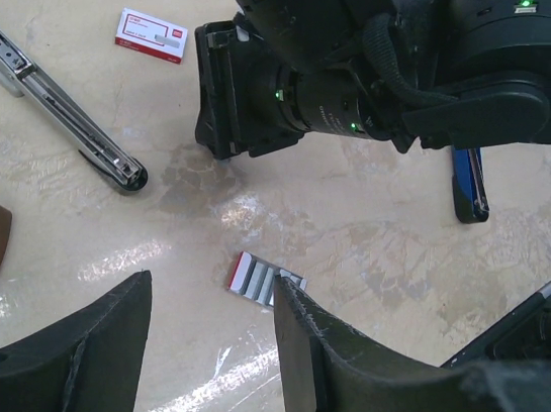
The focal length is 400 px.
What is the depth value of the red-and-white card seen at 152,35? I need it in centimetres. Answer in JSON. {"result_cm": 40.0}
